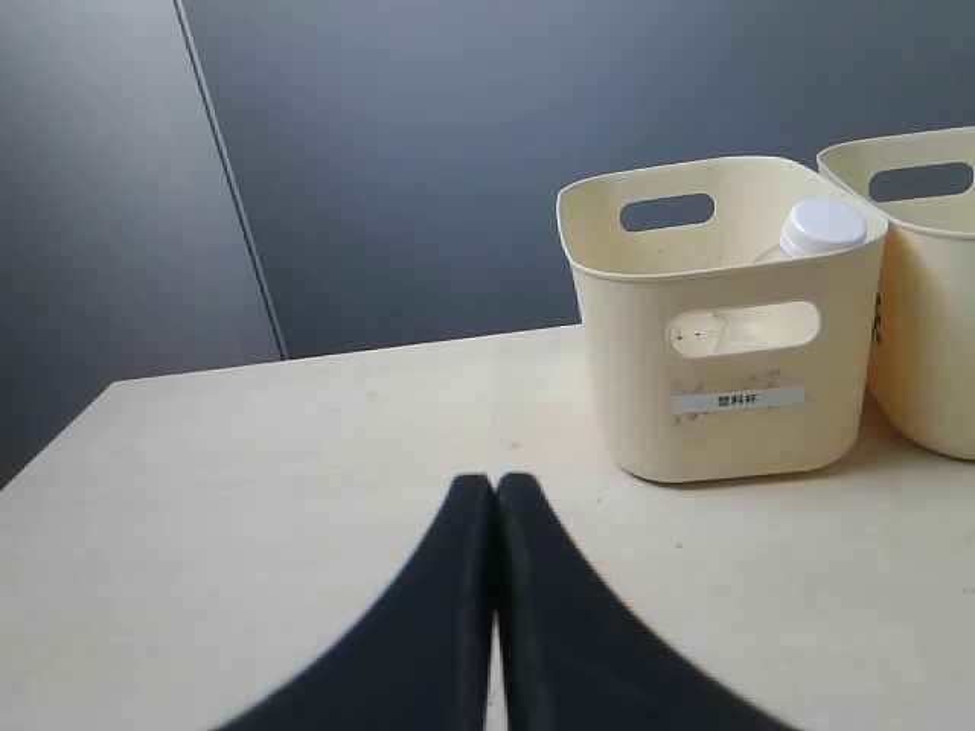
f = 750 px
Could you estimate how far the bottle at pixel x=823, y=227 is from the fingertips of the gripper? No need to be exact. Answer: 39 centimeters.
